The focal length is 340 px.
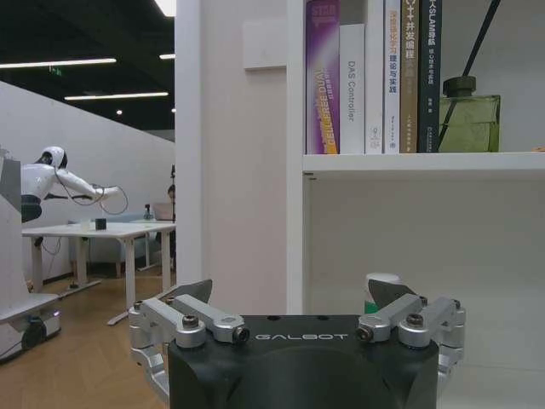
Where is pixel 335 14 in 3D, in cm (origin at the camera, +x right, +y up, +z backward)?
(8.1, 24.2, -41.8)

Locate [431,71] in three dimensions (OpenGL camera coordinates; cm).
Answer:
(19.0, 16.3, -39.7)

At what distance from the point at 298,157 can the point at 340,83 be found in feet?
0.41

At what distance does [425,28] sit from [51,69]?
25.443 feet

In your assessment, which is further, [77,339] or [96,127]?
[96,127]

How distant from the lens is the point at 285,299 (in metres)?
0.63

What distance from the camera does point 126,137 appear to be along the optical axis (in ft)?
16.71

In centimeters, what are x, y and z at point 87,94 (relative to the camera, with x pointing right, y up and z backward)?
(-349.2, 217.6, -637.6)

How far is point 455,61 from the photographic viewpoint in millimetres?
561

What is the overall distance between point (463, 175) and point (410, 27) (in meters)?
0.20

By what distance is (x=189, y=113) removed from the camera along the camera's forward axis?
0.63m

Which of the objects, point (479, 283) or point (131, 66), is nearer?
point (479, 283)

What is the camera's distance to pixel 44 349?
2.22 meters

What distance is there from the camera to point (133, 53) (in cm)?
548.8

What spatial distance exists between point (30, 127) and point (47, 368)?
2666mm

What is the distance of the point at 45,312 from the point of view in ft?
7.72

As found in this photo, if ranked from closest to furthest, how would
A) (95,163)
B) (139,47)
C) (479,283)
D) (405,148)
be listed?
1. (405,148)
2. (479,283)
3. (95,163)
4. (139,47)

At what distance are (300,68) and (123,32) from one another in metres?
5.55

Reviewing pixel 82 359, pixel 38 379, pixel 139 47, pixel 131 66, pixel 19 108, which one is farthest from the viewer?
pixel 131 66

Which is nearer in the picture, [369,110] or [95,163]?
[369,110]

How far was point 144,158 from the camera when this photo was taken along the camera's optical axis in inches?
216.87

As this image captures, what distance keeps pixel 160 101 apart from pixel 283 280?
6328 mm

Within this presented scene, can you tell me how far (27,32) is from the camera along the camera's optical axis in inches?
215.78
